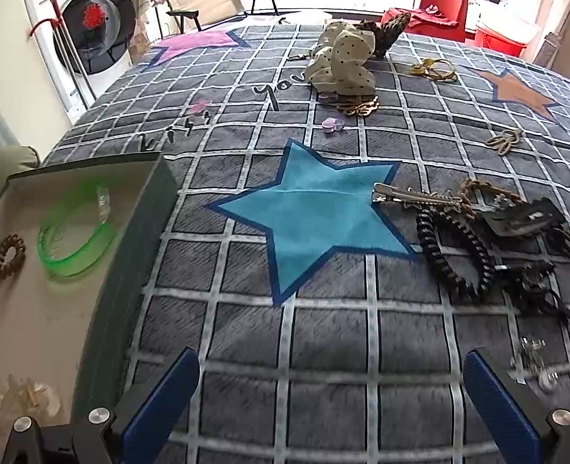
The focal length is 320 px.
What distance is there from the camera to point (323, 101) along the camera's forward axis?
11.04 inches

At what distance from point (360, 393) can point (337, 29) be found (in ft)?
1.069

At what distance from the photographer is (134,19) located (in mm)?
1319

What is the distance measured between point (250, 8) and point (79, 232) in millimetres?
1744

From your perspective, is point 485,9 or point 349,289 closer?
point 349,289

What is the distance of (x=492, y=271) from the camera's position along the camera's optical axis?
154 millimetres

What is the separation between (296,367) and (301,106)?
225 millimetres

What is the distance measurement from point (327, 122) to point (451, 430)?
9.29 inches

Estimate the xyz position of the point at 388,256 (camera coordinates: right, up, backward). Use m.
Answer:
(0.060, -0.014, -0.175)

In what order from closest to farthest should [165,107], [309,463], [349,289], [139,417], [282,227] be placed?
[139,417] → [309,463] → [349,289] → [282,227] → [165,107]

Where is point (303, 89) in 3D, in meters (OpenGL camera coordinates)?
(0.015, 0.145, -0.299)

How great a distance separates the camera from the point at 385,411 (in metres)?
0.126

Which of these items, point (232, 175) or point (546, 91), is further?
point (546, 91)

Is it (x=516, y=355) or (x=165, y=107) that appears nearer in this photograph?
(x=516, y=355)

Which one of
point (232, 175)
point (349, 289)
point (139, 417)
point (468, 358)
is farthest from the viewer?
point (232, 175)

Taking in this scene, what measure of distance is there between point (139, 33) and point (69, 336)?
1.969 m

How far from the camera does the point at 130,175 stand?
8.24 inches

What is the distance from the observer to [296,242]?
7.41 inches

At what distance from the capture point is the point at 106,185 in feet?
0.704

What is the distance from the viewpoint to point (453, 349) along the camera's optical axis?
139mm

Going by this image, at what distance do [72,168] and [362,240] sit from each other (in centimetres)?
23.3

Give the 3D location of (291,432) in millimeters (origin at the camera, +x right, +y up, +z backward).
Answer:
(0, -92, -126)

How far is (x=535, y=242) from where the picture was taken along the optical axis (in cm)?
17.1
